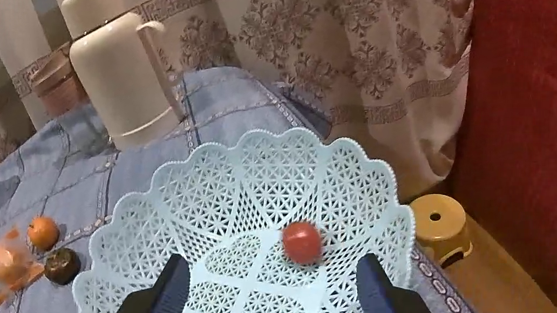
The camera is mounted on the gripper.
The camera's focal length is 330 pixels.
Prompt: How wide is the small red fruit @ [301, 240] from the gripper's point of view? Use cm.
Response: 2.6 cm, roughly.

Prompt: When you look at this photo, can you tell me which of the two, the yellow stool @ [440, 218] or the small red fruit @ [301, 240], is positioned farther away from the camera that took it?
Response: I think the yellow stool.

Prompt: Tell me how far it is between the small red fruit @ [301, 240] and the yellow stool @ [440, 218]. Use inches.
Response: I'd say 34.2 in.

